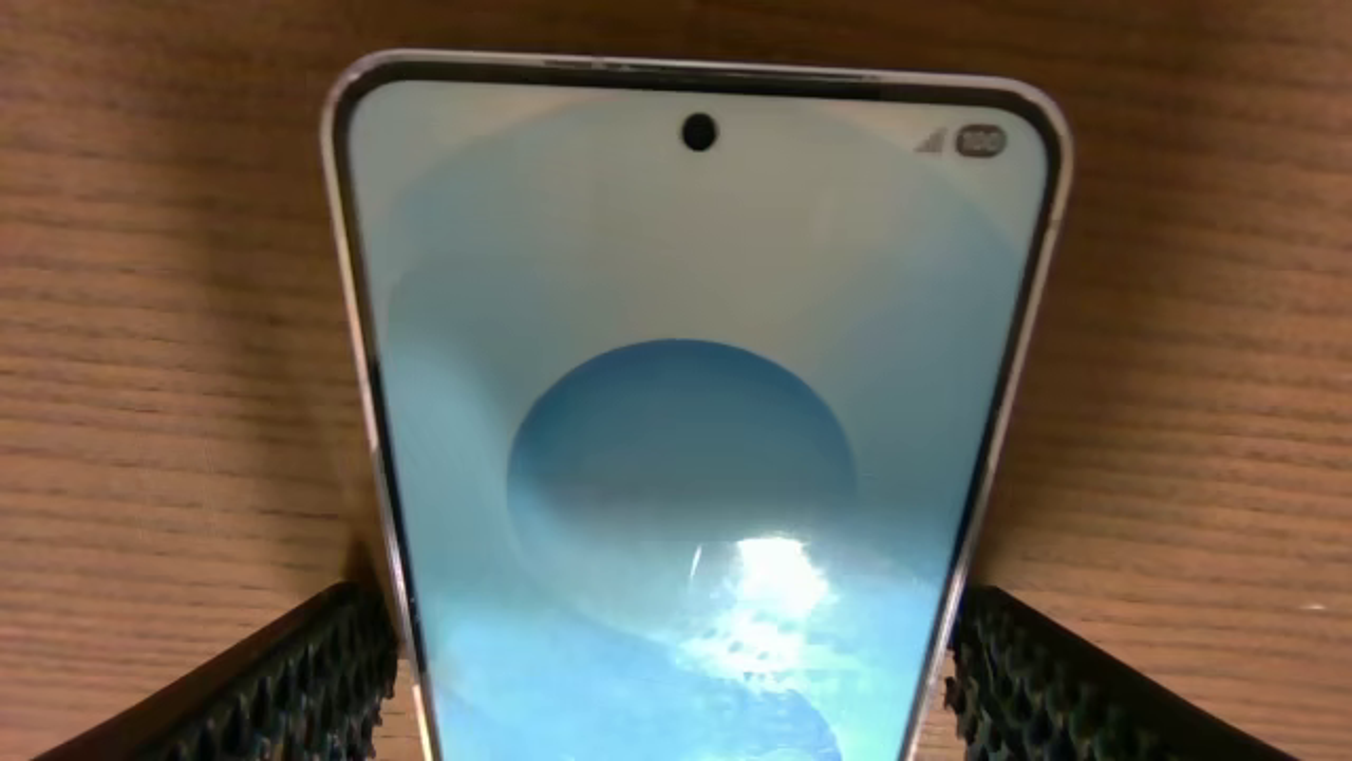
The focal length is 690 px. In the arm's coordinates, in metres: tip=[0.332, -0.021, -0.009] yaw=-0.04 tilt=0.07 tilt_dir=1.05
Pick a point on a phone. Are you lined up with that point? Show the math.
Phone: pixel (698, 261)
Where the gripper would land: (674, 623)
Gap right in the picture ≈ 0.002 m
Gap up in the picture ≈ 0.052 m
Picture right, in the arm's axes = (cos(yaw), sin(yaw)) = (cos(-0.04), sin(-0.04)) = (0.999, -0.040)
Picture up, in the arm's axes = (-sin(yaw), cos(yaw)) = (0.040, 0.999)
Move = gap right × picture right + gap up × picture up = 0.002 × (0.999, -0.040) + 0.052 × (0.040, 0.999) = (0.004, 0.052) m
Goal = tip + move = (0.332, -0.021) + (0.004, 0.052) = (0.336, 0.031) m
Distance to move = √(0.004² + 0.052²) = 0.052 m
Lined up (within 0.02 m)? 0.052 ≥ 0.02, so no
